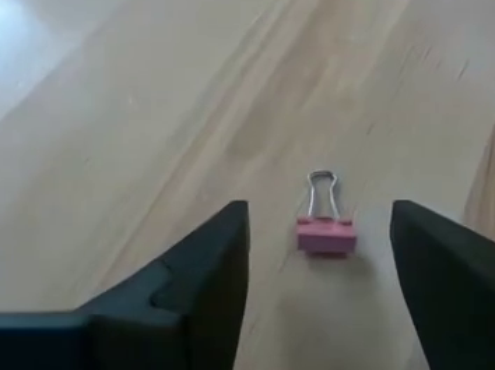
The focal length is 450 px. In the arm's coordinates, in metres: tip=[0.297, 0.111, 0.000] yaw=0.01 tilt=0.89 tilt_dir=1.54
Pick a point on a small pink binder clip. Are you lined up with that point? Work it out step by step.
Small pink binder clip: pixel (323, 233)
Where the gripper would land if it went straight down: (323, 241)
Offset right in the picture ≈ 0.000 m
Offset up in the picture ≈ 0.002 m
Picture right, in the arm's axes = (cos(yaw), sin(yaw)) = (cos(0.01), sin(0.01)) = (1.000, 0.010)
Picture up, in the arm's axes = (-sin(yaw), cos(yaw)) = (-0.010, 1.000)
Move = offset right × picture right + offset up × picture up = 0.000 × (1.000, 0.010) + 0.002 × (-0.010, 1.000) = (0.000, 0.002) m
New position = tip + move = (0.297, 0.111) + (0.000, 0.002) = (0.297, 0.113) m
Length of the move = √(0.000² + 0.002²) = 0.002 m
Lined up (within 0.02 m)? 0.002 < 0.02, so yes
